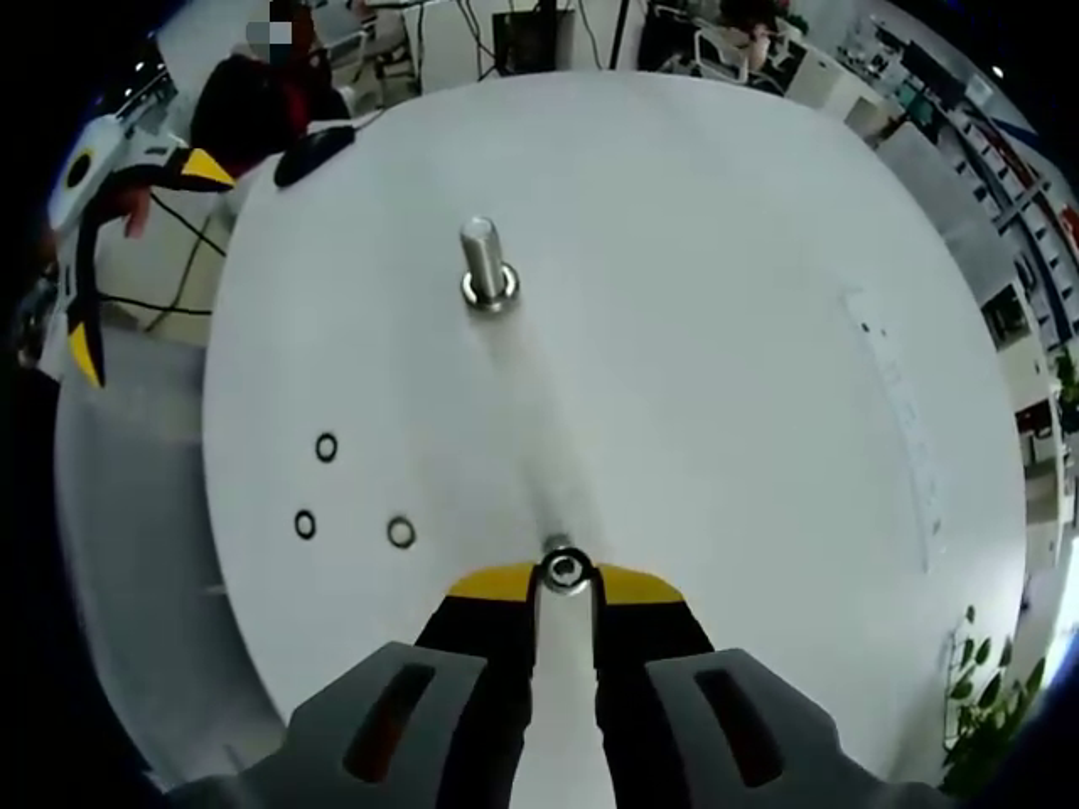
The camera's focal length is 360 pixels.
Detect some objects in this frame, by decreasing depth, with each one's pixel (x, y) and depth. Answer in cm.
- black rubber ring: [326, 445], 19.2 cm
- silver metal bolt: [489, 283], 18.8 cm
- silver metal bolt: [558, 541], 18.3 cm

